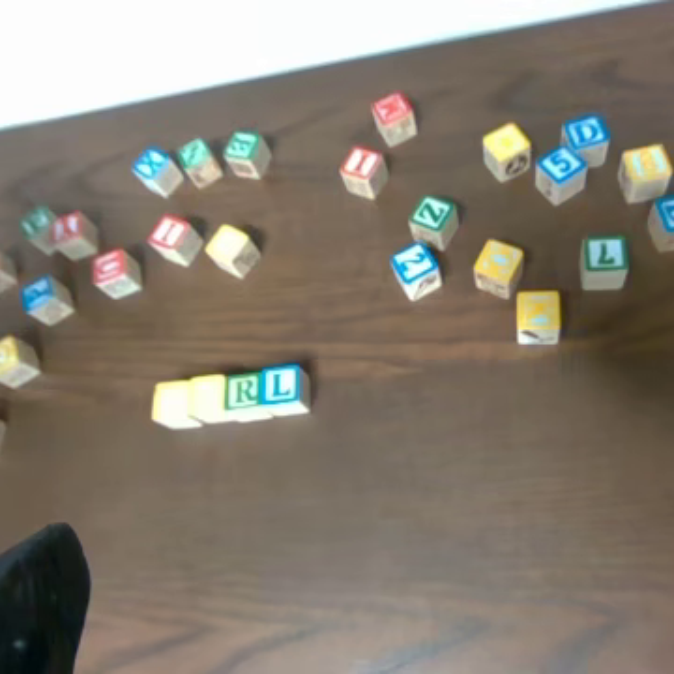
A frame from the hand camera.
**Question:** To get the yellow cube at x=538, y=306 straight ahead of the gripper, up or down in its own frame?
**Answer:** Down

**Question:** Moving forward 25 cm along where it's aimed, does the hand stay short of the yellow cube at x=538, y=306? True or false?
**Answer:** True

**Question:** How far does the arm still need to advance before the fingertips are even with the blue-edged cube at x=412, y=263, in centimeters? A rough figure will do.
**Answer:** Roughly 39 cm

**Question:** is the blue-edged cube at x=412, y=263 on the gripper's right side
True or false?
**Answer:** True

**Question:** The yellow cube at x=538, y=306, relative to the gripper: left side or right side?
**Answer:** Right

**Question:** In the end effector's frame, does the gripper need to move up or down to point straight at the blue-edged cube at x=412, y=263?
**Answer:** Down

